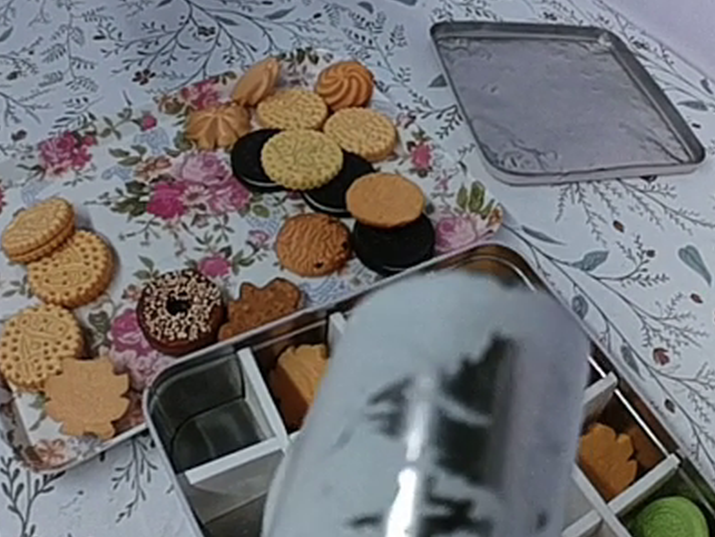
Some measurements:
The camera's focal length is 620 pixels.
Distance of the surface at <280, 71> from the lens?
~437mm

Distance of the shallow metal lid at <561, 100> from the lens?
~448mm

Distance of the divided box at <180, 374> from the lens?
~240mm

